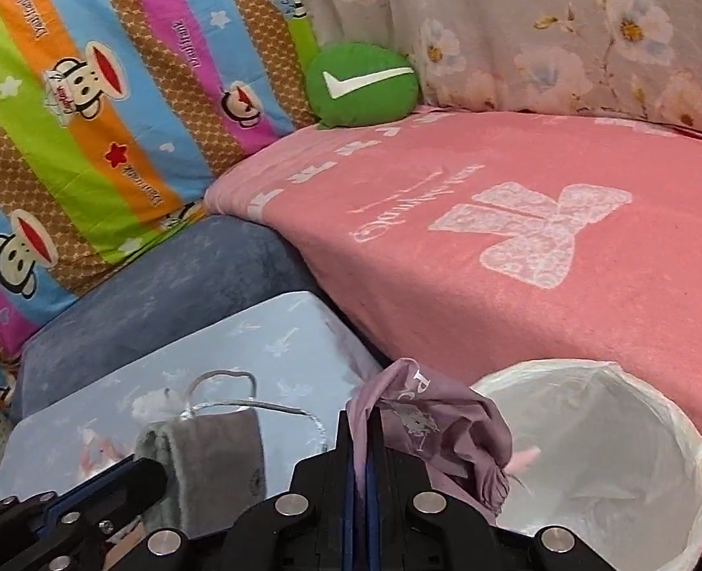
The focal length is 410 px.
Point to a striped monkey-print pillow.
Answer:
(50,81)

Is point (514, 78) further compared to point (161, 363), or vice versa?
point (514, 78)

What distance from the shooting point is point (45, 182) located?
0.760 meters

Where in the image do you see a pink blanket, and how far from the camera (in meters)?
[621,252], 0.390 meters

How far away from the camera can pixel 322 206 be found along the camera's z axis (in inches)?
28.06

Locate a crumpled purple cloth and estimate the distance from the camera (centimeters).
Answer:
(438,430), 13.2 centimeters

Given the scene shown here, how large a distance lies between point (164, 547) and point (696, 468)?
34.3 centimetres

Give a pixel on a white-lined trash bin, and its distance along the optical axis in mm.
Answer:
(609, 449), 332 mm

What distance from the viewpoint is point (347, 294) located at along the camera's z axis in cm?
69.5

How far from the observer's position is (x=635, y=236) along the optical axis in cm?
40.3

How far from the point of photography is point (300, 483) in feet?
0.284

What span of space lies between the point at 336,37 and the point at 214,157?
564 mm

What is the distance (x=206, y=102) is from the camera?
989mm

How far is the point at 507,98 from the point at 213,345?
93.9cm

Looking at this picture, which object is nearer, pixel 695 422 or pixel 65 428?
pixel 695 422

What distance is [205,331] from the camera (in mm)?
588

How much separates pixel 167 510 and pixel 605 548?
1.576ft

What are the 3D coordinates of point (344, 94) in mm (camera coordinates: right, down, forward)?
(-22, -580, 1138)

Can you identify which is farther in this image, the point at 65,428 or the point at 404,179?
the point at 404,179

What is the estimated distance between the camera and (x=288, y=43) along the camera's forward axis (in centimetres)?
109.2

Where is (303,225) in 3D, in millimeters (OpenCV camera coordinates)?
(-84, -107, 721)
